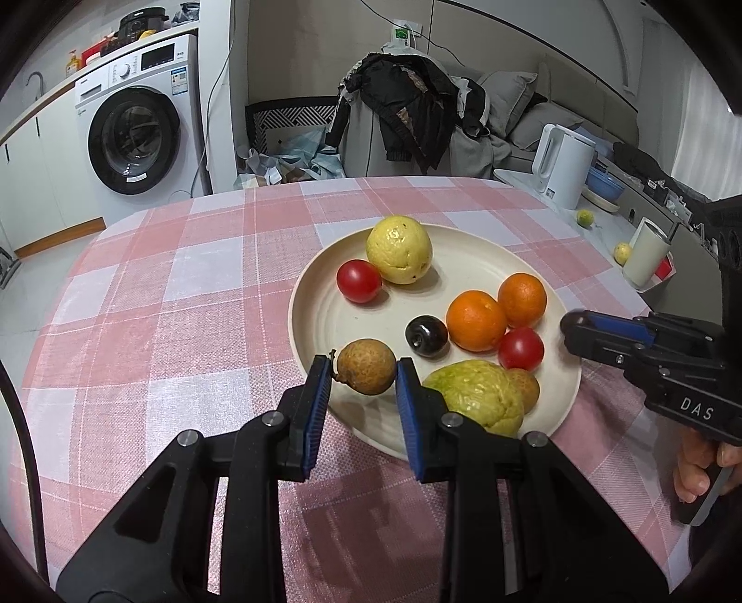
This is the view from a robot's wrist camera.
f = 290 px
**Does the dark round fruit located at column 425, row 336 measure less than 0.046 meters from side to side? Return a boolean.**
True

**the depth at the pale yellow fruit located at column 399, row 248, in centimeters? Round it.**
Approximately 19 centimeters.

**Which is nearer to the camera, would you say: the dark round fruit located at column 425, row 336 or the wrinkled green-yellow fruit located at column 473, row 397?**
The wrinkled green-yellow fruit is in front.

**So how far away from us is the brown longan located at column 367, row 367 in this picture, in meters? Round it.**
The depth is 0.11 meters.

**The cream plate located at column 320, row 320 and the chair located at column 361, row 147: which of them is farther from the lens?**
I'd go with the chair.

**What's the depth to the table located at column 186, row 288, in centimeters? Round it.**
Depth: 20 centimeters.

